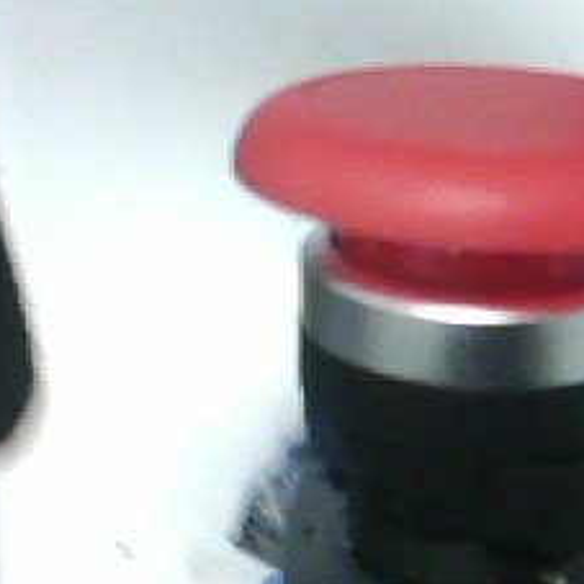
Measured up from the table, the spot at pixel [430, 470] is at 279 millimeters.
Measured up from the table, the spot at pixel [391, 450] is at 278 millimeters.
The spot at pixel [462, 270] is 288 millimeters above the table.
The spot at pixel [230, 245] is 0 millimeters above the table.
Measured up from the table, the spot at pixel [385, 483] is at 275 millimeters.
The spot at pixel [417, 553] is 271 millimeters above the table.
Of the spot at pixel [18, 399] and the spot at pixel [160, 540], the spot at pixel [18, 399] is higher.
